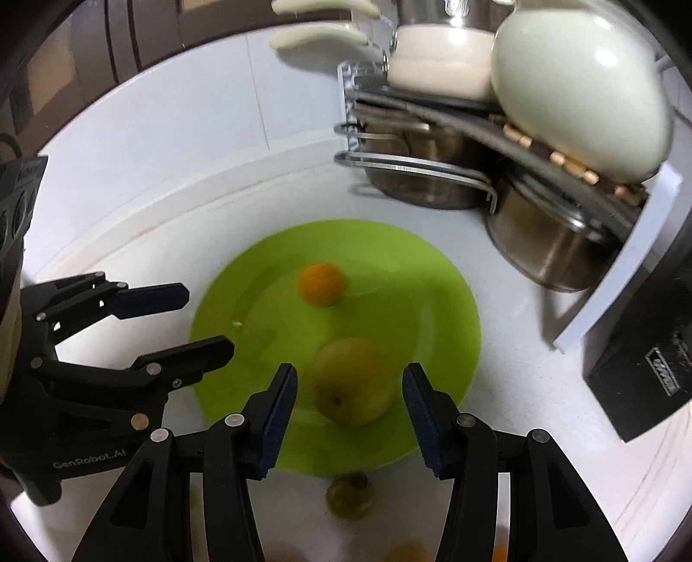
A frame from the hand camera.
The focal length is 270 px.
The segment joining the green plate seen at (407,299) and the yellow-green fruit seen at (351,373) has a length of 99 millimeters.
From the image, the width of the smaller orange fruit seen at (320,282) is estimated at 37 millimeters.
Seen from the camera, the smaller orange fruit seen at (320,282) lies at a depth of 199 millimeters.
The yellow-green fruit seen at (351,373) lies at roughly 130 millimeters from the camera.
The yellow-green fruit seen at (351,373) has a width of 45 millimeters.
